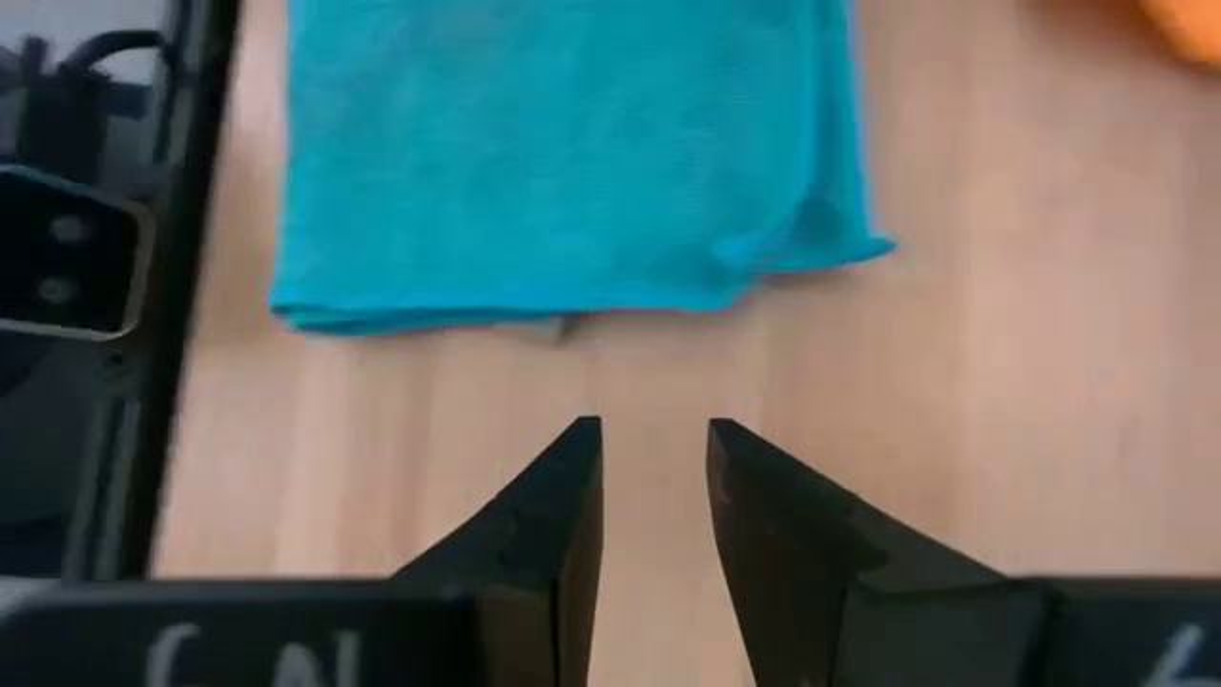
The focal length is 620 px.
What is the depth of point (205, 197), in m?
0.21
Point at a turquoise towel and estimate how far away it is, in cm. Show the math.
Location: (569, 155)
Edge pixels: (290, 166), (861, 166)
Span in the image = 861 - 290 = 571 px
Actual span ≈ 16.0 cm
Distance = focal length × actual span / span in the image = 620 × 16.0 / 571 = 17.4 cm
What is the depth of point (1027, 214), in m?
0.15
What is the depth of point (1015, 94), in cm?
15.5
